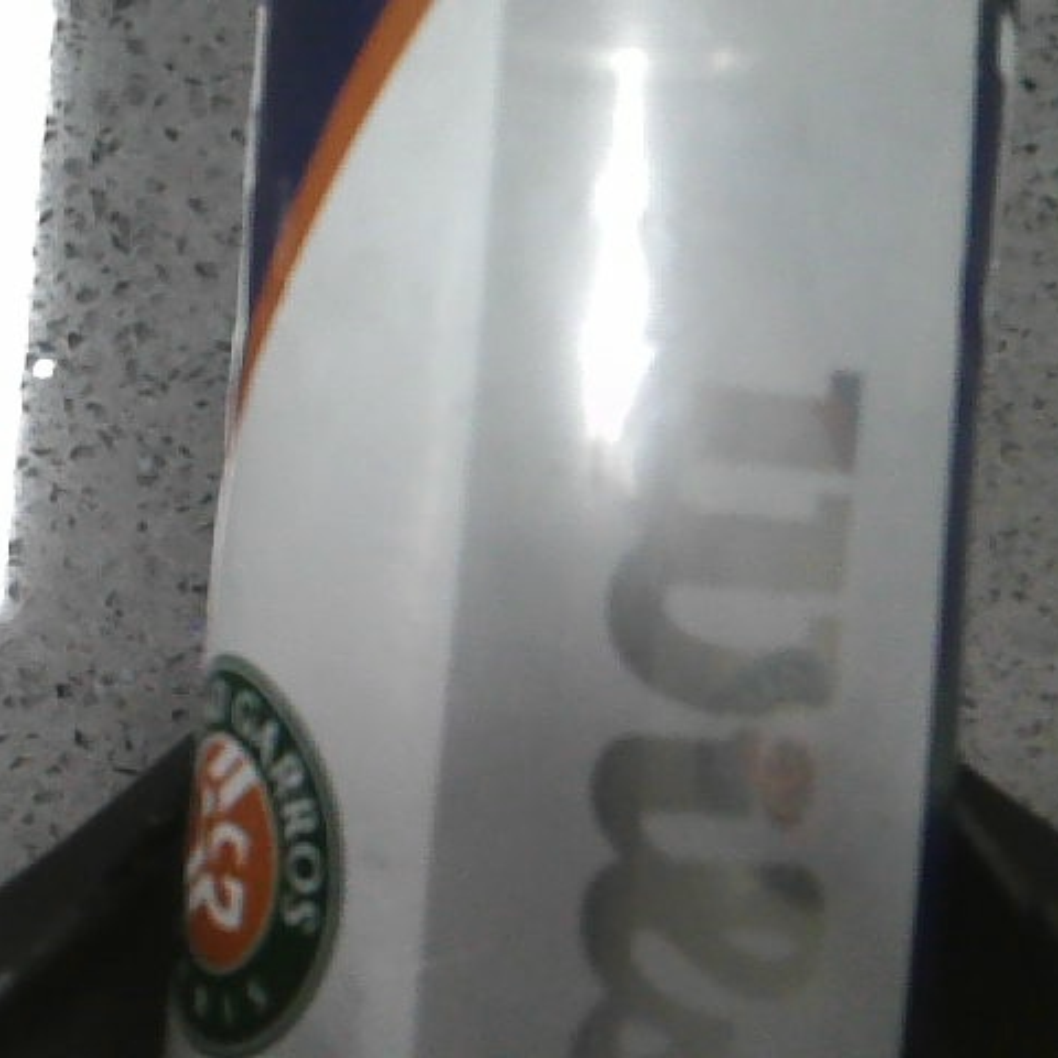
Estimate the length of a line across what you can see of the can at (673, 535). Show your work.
Real span ≈ 6.0 cm
Endpoints: (218, 503), (955, 555)
Span in the image = √((955 - 218)² + (555 - 503)²) = 739 px
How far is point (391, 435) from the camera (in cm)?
7.9
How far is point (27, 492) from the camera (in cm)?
14.2
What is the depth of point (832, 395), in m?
0.083
